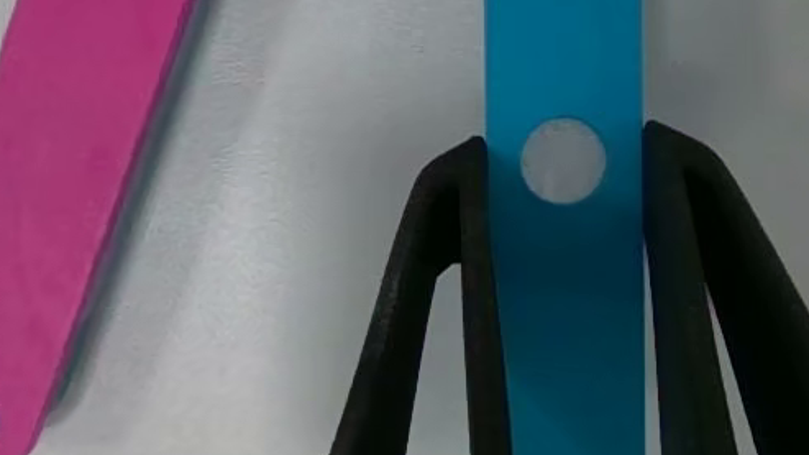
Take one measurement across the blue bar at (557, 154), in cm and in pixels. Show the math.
True size ≈ 1.8 cm
Edges: (490, 155), (641, 153)
Apparent size = √((641 - 490)² + (155 - 153)²) = 151 px
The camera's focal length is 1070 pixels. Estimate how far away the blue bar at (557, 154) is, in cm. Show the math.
Distance from the camera = focal length · true size / apparent size = 1070 · 1.8 / 151 = 12.8 cm
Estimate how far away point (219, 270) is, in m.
0.148
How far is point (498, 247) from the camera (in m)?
0.129
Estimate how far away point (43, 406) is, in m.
0.140
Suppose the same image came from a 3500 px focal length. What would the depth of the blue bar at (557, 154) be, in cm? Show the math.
Distance from the camera = focal length · true size / apparent size = 3500 · 1.8 / 151 = 41.7 cm
